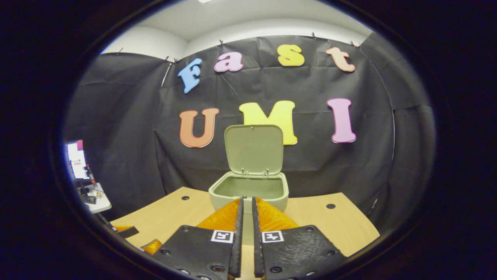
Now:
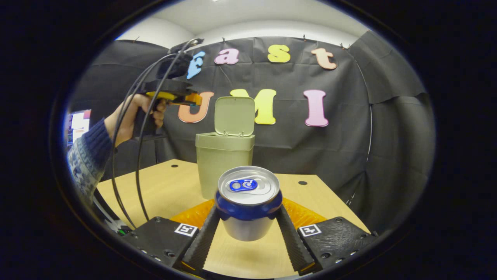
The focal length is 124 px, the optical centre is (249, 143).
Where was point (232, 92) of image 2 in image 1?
[241, 108]
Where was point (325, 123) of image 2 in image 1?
[353, 138]
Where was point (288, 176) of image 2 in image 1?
[314, 200]
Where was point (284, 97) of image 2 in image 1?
[304, 110]
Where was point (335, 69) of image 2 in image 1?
[354, 72]
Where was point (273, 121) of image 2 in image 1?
[295, 140]
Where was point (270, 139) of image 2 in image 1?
[293, 162]
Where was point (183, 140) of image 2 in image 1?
[191, 169]
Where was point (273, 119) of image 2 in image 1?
[295, 138]
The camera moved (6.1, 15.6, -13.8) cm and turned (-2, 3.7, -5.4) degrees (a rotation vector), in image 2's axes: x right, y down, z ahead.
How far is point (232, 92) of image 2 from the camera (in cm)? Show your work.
Match in image 1: (241, 108)
Lens distortion: too large to triangulate
Depth by eye ~ 89.6 cm
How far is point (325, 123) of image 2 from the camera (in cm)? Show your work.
Match in image 1: (353, 138)
Lens distortion: too large to triangulate
Depth by eye ~ 72.7 cm
